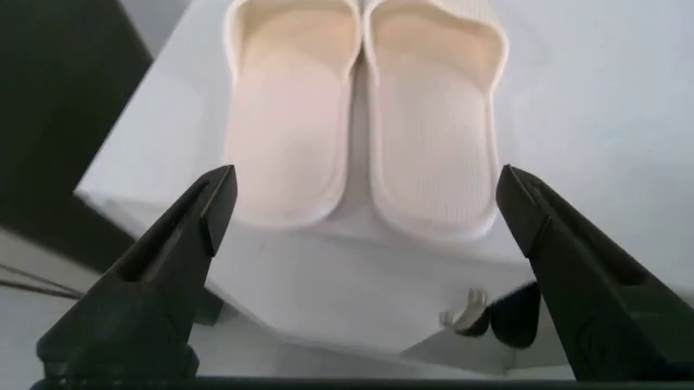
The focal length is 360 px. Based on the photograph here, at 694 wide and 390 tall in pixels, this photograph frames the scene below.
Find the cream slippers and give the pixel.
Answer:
(290, 119)

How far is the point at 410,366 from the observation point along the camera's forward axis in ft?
2.473
